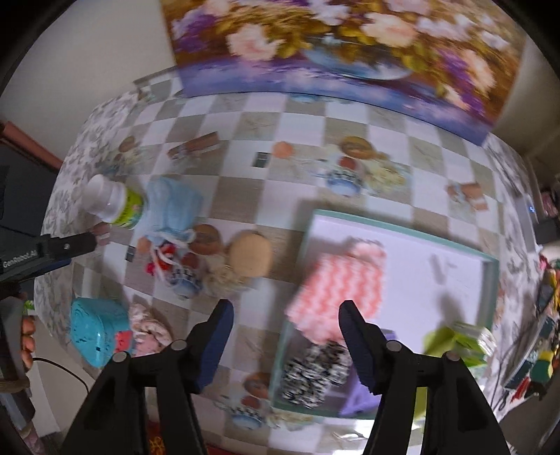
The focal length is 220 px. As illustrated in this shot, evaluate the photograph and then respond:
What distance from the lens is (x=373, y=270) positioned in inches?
8.34

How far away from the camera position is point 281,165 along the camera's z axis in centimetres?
27.4

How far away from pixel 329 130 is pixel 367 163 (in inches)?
2.95

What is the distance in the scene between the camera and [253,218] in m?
0.265

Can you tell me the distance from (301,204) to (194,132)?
225 millimetres

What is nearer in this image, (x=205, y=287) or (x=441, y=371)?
(x=441, y=371)

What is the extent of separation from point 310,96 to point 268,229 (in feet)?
0.785

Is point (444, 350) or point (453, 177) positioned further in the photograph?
point (453, 177)

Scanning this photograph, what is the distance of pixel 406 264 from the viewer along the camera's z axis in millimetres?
235

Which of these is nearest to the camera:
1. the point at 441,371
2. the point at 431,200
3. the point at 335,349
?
the point at 441,371

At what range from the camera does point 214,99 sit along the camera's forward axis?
0.312 metres

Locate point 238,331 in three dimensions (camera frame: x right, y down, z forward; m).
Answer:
(-0.055, 0.103, 0.243)

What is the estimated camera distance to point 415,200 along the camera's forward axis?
249 millimetres

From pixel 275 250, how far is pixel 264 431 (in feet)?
0.827

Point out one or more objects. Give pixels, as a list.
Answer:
- tray (490,265)

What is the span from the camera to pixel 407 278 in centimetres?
23.2

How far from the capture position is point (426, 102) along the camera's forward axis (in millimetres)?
236

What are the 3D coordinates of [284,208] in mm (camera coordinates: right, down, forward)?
(0, -47, 264)
